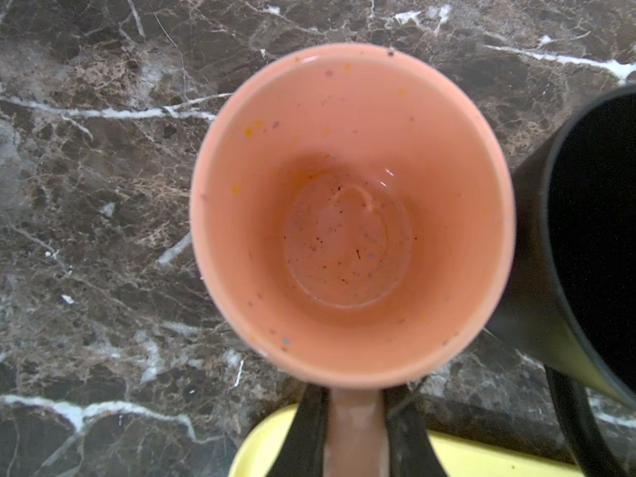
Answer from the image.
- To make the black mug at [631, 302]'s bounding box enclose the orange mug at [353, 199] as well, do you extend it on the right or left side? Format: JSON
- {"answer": "left"}
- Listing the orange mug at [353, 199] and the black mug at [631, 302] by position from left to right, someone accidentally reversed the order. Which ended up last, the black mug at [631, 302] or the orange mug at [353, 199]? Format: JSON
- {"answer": "the orange mug"}
